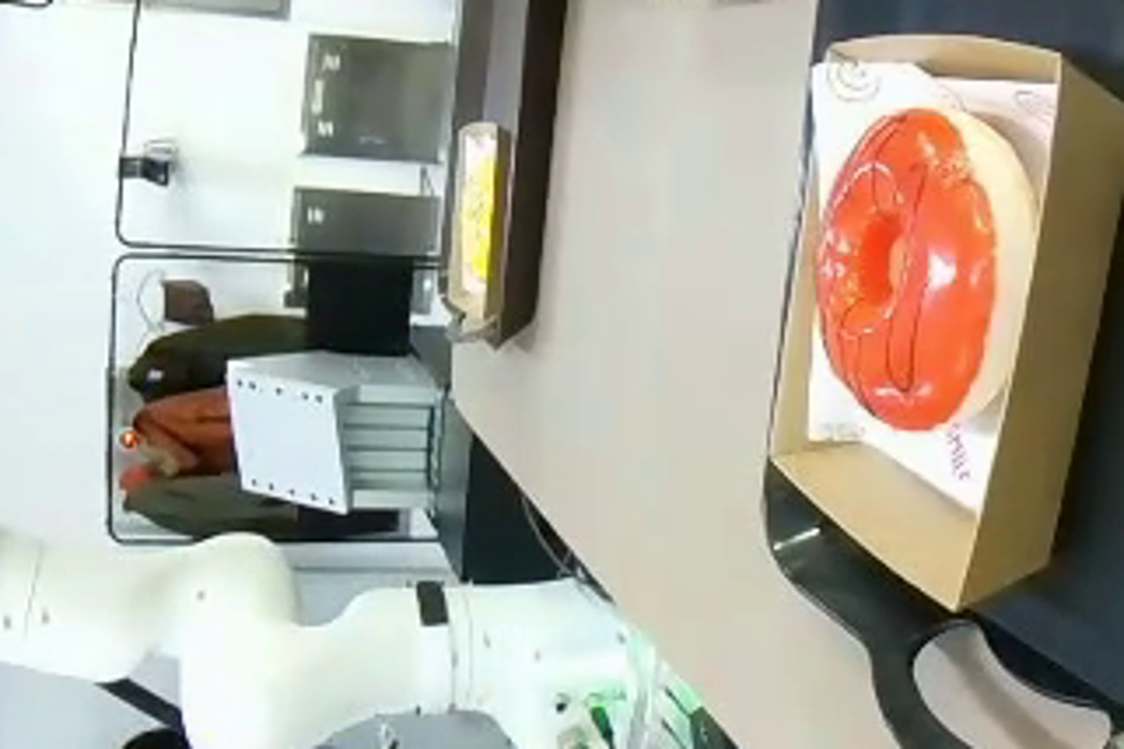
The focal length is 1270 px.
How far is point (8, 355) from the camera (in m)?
3.810
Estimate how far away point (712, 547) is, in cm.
58.4
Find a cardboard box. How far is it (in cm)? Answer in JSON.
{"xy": [947, 551], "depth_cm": 34.4}
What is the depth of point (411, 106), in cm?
418.9
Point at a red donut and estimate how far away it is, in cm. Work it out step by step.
Location: (929, 204)
Edges: (903, 429), (940, 113)
Size in the image = sqrt((940 - 903)**2 + (429 - 113)**2) = 318 px
True size ~ 8.9 cm
Depth = focal length * true size / size in the image = 1270 * 8.9 / 318 = 35.5 cm
